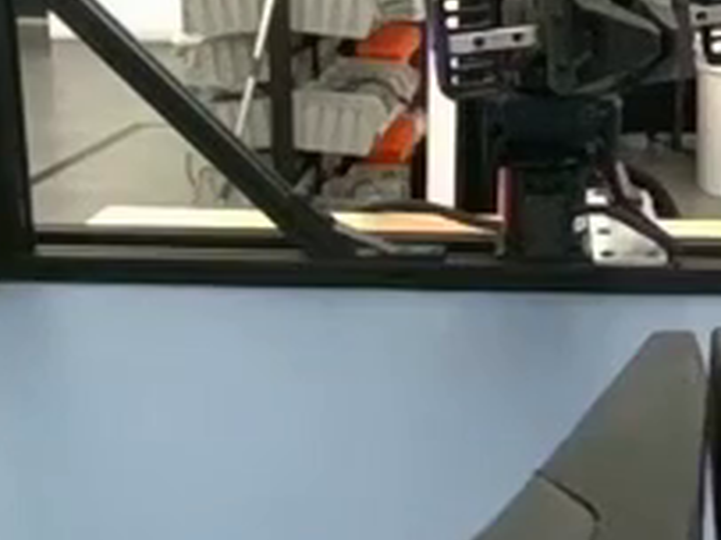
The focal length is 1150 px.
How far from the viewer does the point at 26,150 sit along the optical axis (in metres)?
0.806

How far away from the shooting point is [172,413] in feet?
1.981

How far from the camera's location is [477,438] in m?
0.560

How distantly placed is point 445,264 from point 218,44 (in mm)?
2153

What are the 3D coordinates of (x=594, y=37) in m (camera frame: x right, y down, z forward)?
(0.113, -0.113, 0.543)

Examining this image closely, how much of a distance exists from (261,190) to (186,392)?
0.665 feet

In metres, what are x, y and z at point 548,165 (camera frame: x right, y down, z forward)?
(0.124, -0.068, 0.743)

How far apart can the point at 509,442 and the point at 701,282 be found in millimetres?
242

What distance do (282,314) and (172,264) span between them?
0.103 m

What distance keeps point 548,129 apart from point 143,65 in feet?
0.868

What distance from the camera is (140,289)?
0.779 metres

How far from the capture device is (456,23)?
579 millimetres

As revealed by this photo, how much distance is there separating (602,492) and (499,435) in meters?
0.499

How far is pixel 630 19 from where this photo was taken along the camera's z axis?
52.9cm

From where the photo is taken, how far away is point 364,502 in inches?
20.06

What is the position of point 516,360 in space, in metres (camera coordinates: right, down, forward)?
(0.089, 0.050, 0.646)

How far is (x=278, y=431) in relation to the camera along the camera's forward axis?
576mm

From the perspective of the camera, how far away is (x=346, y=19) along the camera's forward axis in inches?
110.68
